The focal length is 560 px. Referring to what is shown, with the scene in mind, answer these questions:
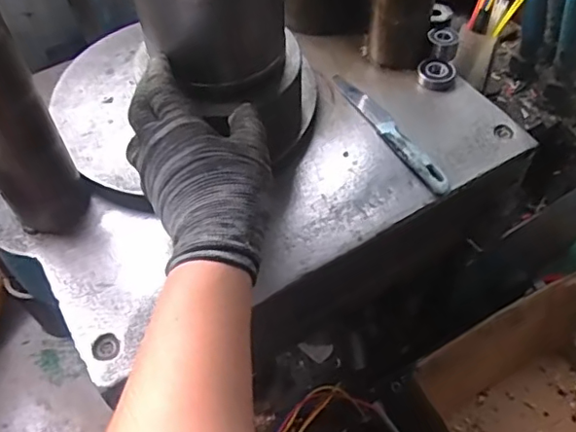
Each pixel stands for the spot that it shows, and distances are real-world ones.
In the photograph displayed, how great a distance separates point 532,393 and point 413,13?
1.949ft

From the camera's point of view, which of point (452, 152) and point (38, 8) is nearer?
point (452, 152)

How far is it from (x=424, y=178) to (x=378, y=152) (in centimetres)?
5.6

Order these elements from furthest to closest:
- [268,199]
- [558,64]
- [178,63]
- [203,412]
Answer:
[558,64] > [178,63] > [268,199] > [203,412]

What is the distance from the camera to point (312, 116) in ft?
1.857

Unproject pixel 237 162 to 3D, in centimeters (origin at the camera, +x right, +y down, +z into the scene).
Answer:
(-3.4, -3.6, 38.4)

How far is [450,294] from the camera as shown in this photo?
76.9 cm

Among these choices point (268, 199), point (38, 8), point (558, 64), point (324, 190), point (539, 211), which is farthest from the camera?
point (38, 8)

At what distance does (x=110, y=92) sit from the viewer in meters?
0.574

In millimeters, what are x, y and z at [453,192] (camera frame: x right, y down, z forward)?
(153, -22, 520)

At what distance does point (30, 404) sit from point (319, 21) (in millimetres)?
709

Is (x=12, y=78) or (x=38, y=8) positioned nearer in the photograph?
(x=12, y=78)

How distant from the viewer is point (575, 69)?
696 mm

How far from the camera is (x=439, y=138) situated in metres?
0.562

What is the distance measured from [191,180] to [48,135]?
149 mm

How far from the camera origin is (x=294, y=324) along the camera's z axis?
0.826m

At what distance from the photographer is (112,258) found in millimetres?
486

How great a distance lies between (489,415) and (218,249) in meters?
0.634

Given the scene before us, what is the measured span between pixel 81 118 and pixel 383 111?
0.997 feet

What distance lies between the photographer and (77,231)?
1.674 ft

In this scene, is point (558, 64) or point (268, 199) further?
point (558, 64)

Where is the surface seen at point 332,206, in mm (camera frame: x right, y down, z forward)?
(40, -8, 512)

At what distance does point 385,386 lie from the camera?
851 millimetres
